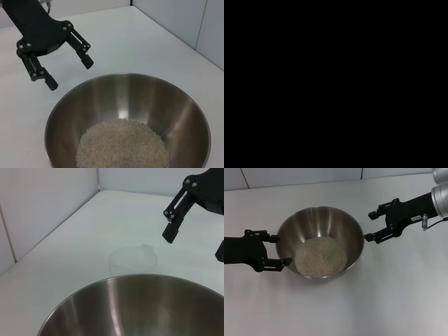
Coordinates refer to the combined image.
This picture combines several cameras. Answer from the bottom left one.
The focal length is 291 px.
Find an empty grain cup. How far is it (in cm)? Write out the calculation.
Pixel: (133, 261)
Edges: (108, 261), (157, 258)
Size in the image = sqrt((157 - 108)^2 + (261 - 258)^2) = 49 px
True size ≈ 9.4 cm
Distance from the camera = focal length * true size / size in the image = 291 * 9.4 / 49 = 55.8 cm
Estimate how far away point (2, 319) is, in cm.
44.4
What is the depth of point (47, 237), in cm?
63.6
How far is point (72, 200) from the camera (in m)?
0.716
